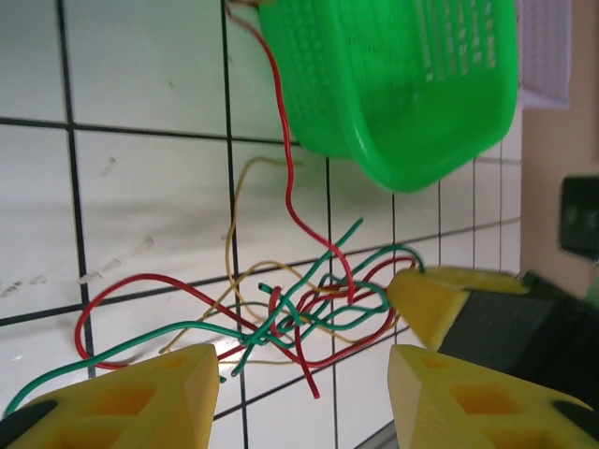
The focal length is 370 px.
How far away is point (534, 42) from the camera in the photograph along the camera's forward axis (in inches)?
22.08

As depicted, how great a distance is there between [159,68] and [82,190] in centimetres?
8.9

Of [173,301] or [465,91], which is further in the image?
[465,91]

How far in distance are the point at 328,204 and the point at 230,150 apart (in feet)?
0.355

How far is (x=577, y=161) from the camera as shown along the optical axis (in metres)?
0.636

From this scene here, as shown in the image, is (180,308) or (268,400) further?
(268,400)

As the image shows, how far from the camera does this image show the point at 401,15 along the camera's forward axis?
386mm

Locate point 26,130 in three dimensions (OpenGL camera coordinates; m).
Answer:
(-0.139, 0.049, -0.187)

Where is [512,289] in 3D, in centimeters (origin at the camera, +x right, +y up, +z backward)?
(10.1, -3.0, -17.3)

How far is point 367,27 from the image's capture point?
1.162 ft

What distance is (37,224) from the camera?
7.56 inches

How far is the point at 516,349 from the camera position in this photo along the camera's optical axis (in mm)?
159

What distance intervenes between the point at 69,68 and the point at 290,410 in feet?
0.960

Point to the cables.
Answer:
(309, 309)

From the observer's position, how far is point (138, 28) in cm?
22.1

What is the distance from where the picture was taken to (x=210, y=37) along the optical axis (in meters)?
0.252

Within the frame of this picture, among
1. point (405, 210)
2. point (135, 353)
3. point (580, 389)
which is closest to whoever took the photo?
point (580, 389)

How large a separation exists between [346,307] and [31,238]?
0.245 m
